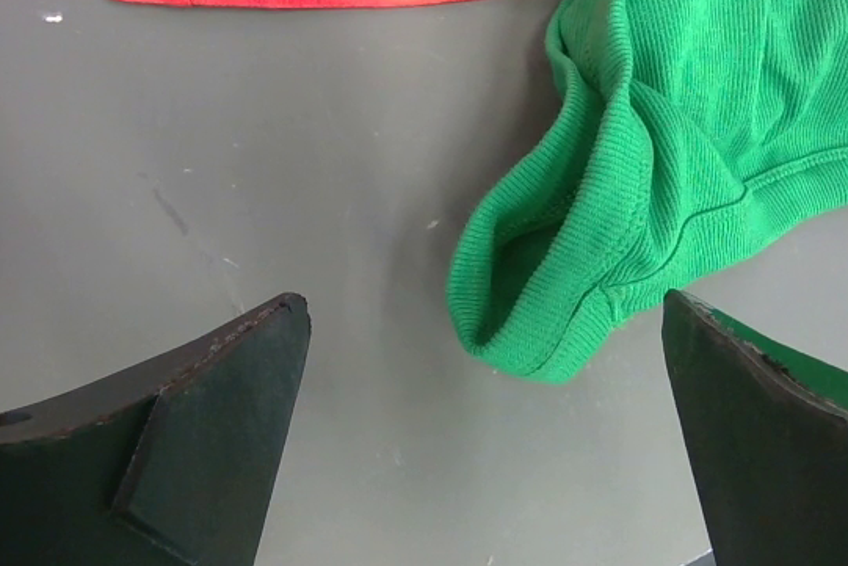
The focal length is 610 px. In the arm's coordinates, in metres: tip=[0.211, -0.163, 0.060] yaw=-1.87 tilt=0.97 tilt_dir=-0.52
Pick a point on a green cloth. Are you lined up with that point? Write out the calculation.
Green cloth: at (761, 32)
Spot straight below the gripper: (463, 303)
Error right in the image ≈ 0.098 m
Error up in the image ≈ 0.085 m
Image right, in the arm's axes = (cos(yaw), sin(yaw)) = (cos(-1.87), sin(-1.87)) = (-0.295, -0.956)
Image up, in the arm's axes = (-sin(yaw), cos(yaw)) = (0.956, -0.295)
Move = error right × image right + error up × image up = 0.098 × (-0.295, -0.956) + 0.085 × (0.956, -0.295) = (0.052, -0.119) m
Target = tip + move = (0.211, -0.163) + (0.052, -0.119) = (0.263, -0.282) m
Length of the move = √(0.052² + (-0.119)²) = 0.130 m
Lined up (within 0.02 m)? 0.130 ≥ 0.02, so no
